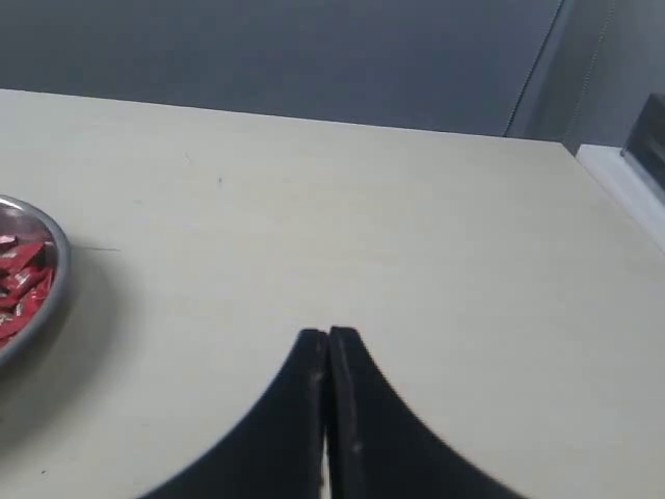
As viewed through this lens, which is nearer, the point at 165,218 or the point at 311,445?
the point at 311,445

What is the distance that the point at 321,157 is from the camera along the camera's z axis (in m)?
0.590

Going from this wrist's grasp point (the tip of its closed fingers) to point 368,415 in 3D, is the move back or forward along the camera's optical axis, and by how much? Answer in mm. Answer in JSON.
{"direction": "back", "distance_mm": 41}

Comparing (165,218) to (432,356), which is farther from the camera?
(165,218)

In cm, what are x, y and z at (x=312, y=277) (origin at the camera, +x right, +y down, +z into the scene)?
(-1.5, 4.1, 42.1)

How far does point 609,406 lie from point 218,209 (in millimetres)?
351

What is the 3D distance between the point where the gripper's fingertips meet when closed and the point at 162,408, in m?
0.227

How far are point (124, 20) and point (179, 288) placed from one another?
2.041 feet

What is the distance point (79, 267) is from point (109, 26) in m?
0.589

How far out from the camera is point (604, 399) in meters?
0.352

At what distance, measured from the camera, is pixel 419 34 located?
90.0 cm

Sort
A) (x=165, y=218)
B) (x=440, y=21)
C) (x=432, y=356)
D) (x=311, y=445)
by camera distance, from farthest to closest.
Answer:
(x=440, y=21) > (x=165, y=218) > (x=432, y=356) > (x=311, y=445)

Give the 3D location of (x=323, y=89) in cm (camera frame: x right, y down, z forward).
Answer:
(-1.2, -25.0, 92.8)

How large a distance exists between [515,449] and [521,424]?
0.065ft

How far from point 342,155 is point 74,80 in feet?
1.838

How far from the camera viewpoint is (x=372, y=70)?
0.920 m

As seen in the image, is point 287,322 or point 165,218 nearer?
point 287,322

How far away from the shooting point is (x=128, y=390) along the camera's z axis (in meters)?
0.316

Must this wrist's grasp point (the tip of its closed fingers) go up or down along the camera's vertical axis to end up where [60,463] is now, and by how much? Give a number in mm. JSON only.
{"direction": "down", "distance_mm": 94}

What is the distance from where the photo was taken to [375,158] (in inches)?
23.73

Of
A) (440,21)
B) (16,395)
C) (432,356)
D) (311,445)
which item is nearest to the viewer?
(311,445)

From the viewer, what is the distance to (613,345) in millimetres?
395

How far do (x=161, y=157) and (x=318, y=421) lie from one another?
0.514 m

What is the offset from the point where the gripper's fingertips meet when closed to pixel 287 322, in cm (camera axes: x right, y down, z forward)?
(-3.1, 3.8, 25.6)

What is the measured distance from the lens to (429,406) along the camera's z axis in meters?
0.331

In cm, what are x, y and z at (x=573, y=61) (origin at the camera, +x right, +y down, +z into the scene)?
(45.9, -31.4, 97.8)

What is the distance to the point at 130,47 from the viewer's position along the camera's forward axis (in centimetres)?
85.9
